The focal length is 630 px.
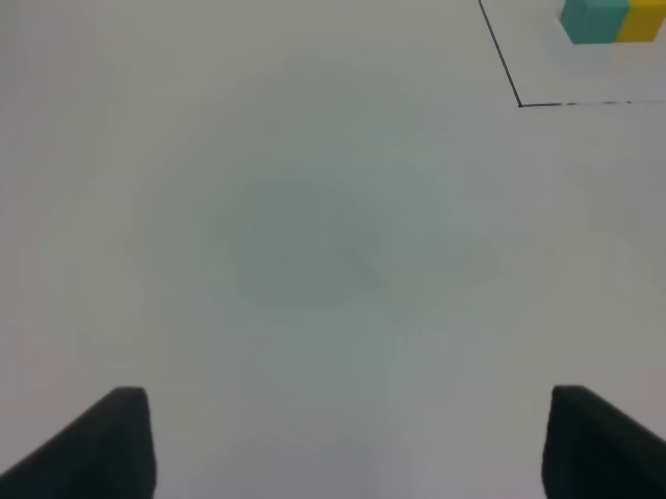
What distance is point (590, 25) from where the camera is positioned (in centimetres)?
56.6

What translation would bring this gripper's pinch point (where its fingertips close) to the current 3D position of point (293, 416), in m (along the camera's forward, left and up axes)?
(0.237, 0.029, -0.063)

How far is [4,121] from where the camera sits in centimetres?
49.2

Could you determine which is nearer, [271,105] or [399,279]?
[399,279]

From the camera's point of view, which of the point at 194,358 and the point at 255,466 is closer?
the point at 255,466

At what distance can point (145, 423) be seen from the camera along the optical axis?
0.118 meters

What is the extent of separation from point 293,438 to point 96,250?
0.612ft

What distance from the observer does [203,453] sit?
0.345 meters

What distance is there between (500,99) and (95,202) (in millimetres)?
332

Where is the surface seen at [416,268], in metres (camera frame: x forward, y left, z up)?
(0.426, -0.053, -0.010)

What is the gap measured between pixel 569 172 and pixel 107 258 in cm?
34.2

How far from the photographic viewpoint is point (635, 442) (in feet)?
0.319

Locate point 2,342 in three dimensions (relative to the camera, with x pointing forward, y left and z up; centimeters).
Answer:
(38.0, 20.0, -5.3)

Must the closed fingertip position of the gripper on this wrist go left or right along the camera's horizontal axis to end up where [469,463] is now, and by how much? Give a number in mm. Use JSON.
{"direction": "right", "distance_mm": 68}

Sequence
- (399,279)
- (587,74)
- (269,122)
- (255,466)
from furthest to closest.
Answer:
1. (587,74)
2. (269,122)
3. (399,279)
4. (255,466)

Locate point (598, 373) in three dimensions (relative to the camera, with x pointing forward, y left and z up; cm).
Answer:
(38.4, -15.7, -7.3)

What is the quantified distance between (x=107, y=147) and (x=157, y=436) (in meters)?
0.236

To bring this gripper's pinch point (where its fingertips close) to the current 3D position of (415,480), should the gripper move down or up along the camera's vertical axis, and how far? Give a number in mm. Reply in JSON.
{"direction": "down", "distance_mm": 92}

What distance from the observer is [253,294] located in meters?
0.408

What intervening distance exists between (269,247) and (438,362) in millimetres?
137

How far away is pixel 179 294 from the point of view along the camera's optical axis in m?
0.406

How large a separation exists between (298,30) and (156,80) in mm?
138

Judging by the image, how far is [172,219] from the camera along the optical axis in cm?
44.2

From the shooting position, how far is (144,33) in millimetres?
566

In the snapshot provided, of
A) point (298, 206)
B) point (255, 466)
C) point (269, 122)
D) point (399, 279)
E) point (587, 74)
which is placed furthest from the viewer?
point (587, 74)

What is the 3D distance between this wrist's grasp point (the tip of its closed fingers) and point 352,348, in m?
0.265

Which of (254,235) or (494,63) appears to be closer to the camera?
(254,235)
